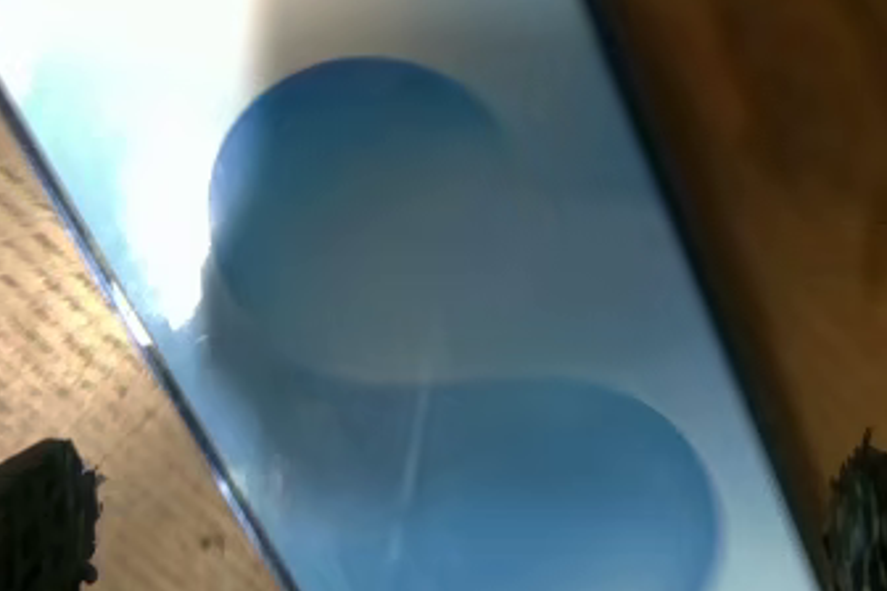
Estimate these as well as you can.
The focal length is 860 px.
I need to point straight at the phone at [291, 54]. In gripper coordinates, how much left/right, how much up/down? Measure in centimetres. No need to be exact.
It's 2 centimetres to the left and 4 centimetres up.
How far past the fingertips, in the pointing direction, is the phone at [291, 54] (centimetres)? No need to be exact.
4 centimetres.
